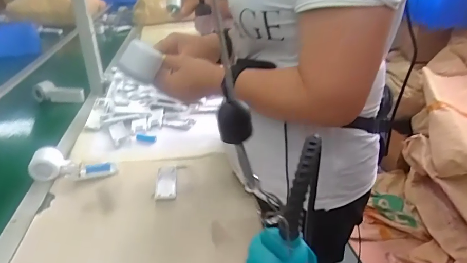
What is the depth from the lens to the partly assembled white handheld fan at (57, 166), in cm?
71.6
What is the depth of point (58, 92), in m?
1.075
